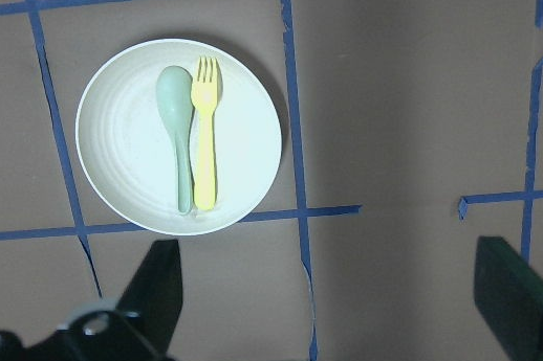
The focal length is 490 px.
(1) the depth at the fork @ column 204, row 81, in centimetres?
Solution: Roughly 46.9 centimetres.
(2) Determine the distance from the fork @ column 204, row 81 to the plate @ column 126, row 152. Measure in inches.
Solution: Roughly 4.6 inches.
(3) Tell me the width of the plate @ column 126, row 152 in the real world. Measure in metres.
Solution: Roughly 0.199 metres.
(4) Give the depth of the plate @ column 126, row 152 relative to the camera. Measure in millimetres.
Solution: Roughly 505 millimetres.
